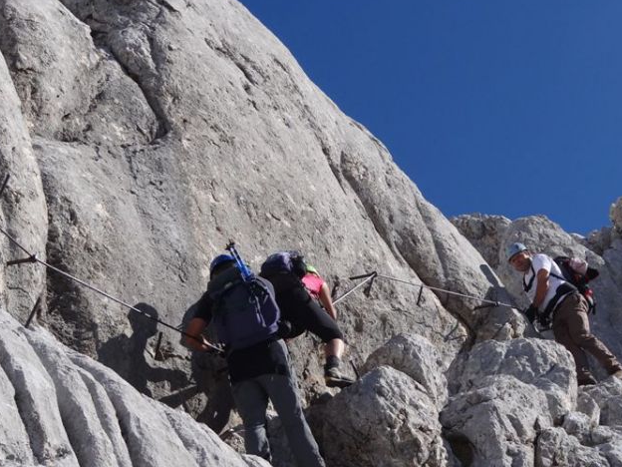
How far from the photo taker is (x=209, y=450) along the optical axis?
11.8 metres

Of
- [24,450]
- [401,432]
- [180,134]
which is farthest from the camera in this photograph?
[180,134]

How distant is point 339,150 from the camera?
2394 centimetres

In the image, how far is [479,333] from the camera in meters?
22.0

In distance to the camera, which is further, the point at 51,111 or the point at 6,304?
the point at 51,111

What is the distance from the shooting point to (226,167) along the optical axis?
20.1 metres

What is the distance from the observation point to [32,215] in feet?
52.4

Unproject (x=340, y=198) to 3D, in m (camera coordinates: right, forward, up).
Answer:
(0.56, 22.36, 0.67)

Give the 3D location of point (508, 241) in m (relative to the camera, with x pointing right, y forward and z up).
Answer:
(4.78, 28.33, -0.21)

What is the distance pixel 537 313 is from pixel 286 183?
16.6ft

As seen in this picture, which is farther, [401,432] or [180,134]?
[180,134]

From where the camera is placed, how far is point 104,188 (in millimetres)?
17718

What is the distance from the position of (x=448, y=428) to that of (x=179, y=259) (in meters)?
5.09

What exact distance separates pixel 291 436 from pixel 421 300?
27.7ft

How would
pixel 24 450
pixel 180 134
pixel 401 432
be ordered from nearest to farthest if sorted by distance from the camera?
pixel 24 450 < pixel 401 432 < pixel 180 134

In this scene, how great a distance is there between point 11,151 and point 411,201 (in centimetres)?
1048

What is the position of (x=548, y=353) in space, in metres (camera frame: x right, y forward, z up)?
(3.52, 17.36, -1.78)

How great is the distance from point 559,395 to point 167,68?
929 cm

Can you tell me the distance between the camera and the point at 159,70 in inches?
822

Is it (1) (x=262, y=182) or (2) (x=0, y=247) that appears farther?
(1) (x=262, y=182)

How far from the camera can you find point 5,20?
64.5ft

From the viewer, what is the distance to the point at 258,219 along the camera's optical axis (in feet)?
65.2

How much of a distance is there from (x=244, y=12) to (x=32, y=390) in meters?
17.3
